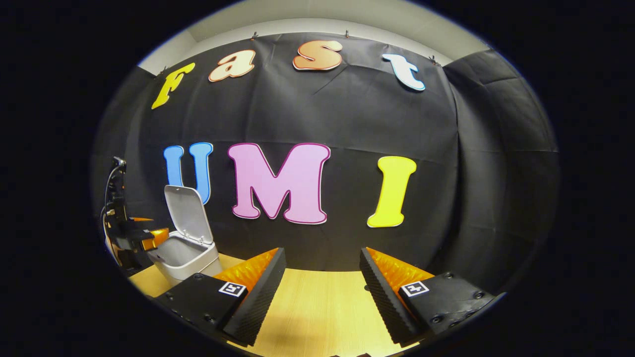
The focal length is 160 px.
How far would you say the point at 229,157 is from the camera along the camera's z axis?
19.00 inches

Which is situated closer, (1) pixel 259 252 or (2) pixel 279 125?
(2) pixel 279 125

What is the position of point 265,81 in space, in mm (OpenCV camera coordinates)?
(-200, -426, 442)

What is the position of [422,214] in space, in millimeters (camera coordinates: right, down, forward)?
(435, 151, 553)

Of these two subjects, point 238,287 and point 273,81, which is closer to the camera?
point 238,287

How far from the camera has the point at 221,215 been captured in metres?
0.535

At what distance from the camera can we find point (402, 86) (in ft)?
1.506

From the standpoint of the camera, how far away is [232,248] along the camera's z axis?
59.7 centimetres

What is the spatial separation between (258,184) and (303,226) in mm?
229

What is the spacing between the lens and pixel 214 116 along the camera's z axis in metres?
0.450

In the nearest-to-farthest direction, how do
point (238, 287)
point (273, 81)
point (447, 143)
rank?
point (238, 287) → point (273, 81) → point (447, 143)

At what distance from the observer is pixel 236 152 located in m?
0.478

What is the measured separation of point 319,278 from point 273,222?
36.2 cm

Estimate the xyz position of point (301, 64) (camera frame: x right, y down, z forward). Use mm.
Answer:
(-70, -516, 441)

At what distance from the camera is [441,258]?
541 mm

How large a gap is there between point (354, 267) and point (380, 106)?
2.519 ft

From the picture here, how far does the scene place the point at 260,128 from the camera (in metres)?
0.470

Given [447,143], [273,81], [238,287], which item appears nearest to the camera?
[238,287]

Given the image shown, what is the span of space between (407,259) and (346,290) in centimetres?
34.3

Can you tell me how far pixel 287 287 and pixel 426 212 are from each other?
68.0cm

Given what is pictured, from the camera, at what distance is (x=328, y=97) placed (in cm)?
46.4

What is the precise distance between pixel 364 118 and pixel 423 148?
0.876ft

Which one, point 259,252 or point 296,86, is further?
point 259,252
